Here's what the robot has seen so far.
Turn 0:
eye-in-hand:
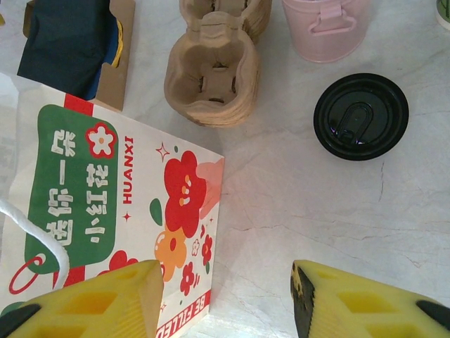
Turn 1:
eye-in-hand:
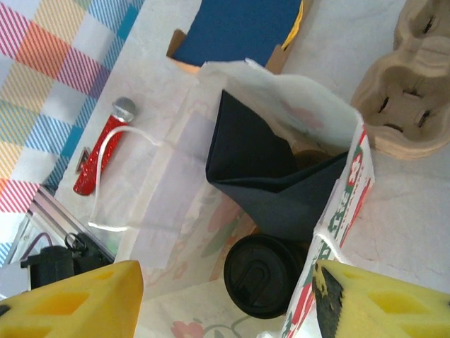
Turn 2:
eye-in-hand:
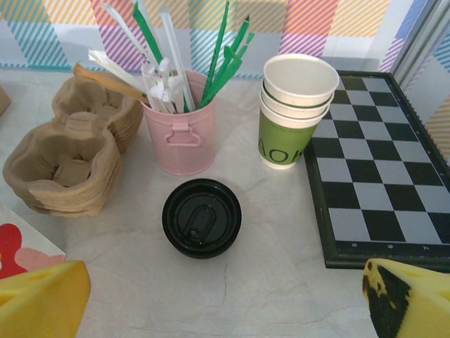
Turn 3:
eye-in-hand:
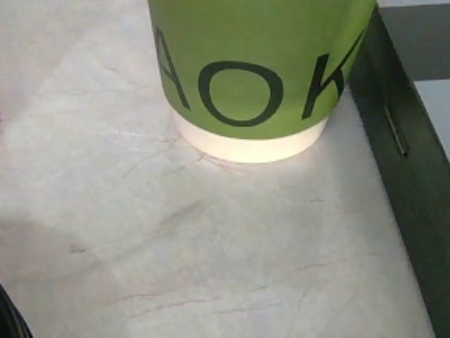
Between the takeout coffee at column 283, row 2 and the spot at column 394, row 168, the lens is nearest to the takeout coffee at column 283, row 2.
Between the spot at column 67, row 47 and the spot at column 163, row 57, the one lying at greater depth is the spot at column 67, row 47.
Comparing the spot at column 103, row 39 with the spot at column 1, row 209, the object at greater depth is the spot at column 103, row 39.
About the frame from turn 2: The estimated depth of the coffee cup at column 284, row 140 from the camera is thirty-six centimetres.
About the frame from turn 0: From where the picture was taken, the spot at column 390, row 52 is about thirty-two centimetres away.
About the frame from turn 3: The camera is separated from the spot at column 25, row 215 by twenty centimetres.
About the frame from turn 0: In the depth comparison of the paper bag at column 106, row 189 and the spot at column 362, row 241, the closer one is the paper bag at column 106, row 189.
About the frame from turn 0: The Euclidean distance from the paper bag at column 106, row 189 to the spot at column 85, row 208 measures two centimetres.
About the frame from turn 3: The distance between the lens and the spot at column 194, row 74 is twenty centimetres.
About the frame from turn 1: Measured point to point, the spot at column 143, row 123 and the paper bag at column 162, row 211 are forty-one centimetres apart.
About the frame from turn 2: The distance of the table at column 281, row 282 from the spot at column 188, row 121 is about twenty-one centimetres.
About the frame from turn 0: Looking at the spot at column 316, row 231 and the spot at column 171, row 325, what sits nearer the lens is the spot at column 171, row 325.
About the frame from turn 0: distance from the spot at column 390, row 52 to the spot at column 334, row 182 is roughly seventeen centimetres
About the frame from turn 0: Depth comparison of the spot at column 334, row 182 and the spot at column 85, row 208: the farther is the spot at column 334, row 182.
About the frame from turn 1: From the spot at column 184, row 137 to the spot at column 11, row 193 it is sixty-seven centimetres.
